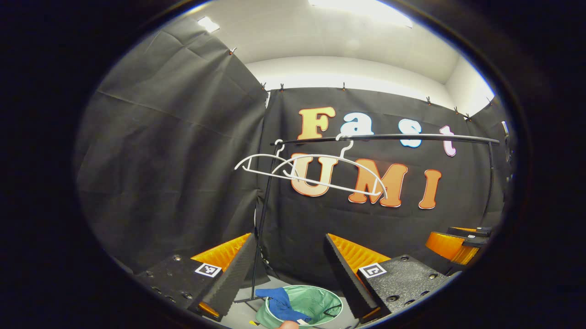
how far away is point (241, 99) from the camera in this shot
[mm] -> 890 millimetres
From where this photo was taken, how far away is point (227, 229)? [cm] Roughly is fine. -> 83 centimetres
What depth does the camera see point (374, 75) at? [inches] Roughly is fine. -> 56 inches
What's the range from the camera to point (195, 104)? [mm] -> 552 millimetres
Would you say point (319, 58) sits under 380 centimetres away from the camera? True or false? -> True
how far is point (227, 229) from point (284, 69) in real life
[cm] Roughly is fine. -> 254 centimetres
